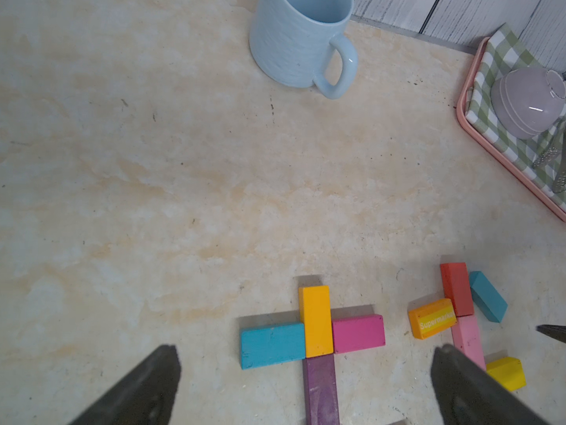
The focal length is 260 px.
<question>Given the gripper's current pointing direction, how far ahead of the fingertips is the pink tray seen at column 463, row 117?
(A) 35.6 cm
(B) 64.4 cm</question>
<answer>A</answer>
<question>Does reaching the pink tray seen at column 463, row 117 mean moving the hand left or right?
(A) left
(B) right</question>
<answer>B</answer>
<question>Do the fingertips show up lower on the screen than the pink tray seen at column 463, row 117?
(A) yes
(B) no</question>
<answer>A</answer>
